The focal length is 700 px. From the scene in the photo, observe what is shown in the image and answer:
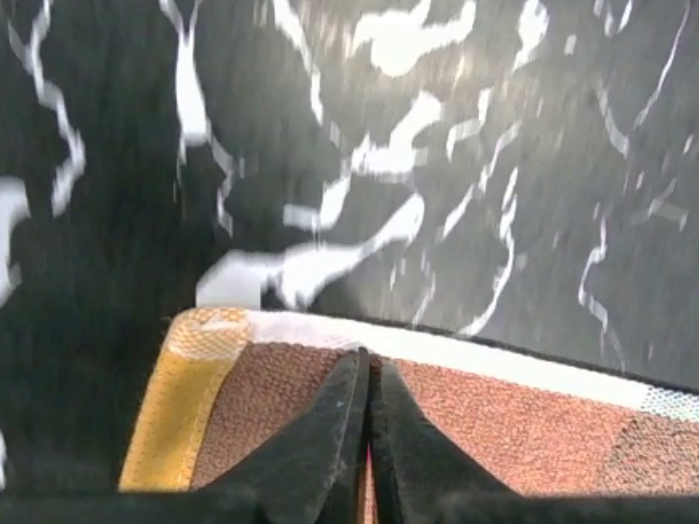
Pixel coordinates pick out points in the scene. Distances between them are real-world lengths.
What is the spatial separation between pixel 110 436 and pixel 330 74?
85 millimetres

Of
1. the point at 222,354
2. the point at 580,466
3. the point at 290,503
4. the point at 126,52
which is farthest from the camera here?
the point at 580,466

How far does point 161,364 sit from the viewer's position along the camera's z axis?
14.0cm

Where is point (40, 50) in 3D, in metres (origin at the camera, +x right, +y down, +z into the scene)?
(-0.051, -0.035, 0.118)

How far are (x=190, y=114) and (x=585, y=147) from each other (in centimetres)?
7.9

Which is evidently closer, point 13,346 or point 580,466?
point 13,346

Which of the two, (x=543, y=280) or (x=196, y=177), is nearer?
(x=196, y=177)

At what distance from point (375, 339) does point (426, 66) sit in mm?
56

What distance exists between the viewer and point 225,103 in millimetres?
126

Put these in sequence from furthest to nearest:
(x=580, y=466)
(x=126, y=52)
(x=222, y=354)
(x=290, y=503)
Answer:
(x=580, y=466) → (x=222, y=354) → (x=126, y=52) → (x=290, y=503)

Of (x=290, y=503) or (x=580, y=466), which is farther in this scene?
(x=580, y=466)

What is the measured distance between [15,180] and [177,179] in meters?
0.027

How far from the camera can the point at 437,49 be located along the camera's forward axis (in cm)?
13.0

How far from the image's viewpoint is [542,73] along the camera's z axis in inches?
5.34

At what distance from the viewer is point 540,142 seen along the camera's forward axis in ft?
0.460

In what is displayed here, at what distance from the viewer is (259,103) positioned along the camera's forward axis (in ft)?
0.417

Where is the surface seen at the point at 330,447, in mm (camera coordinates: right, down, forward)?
(-3, 25, 95)

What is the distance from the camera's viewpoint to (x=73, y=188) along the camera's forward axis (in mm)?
126

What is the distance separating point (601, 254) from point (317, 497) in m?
0.100

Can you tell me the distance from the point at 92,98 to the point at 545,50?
0.084m

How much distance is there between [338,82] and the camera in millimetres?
129

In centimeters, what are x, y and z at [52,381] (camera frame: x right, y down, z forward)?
(-5.8, 2.4, 13.7)

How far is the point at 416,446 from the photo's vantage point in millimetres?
95
